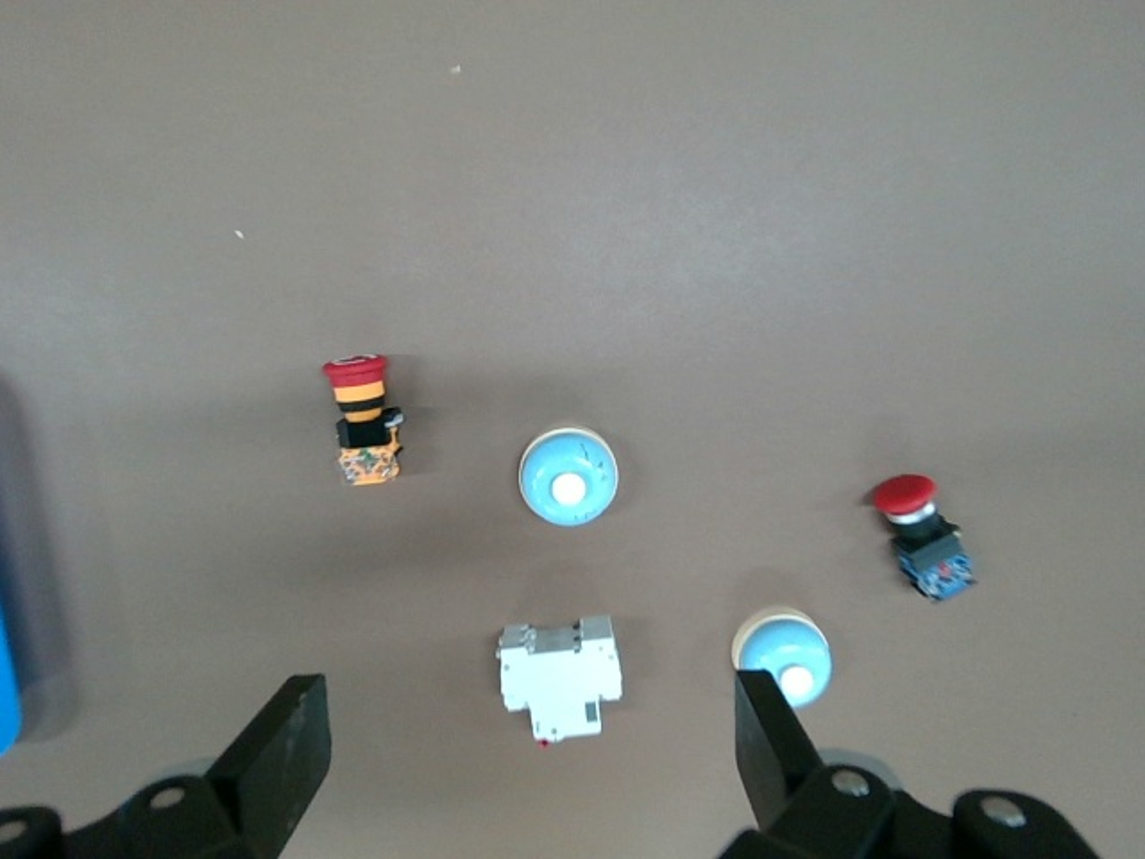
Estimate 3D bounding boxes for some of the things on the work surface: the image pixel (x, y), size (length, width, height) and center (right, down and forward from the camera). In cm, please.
1. blue plastic object: [569, 476]; [5.8, 5.6, 4.1]; [-0.3, 2.9, 43.5] cm
2. red emergency stop button: [902, 494]; [3.6, 1.6, 3.0]; [21.3, 4.1, 44.5] cm
3. white plastic device: [562, 677]; [7.6, 7.1, 3.6]; [-0.7, 16.4, 46.1] cm

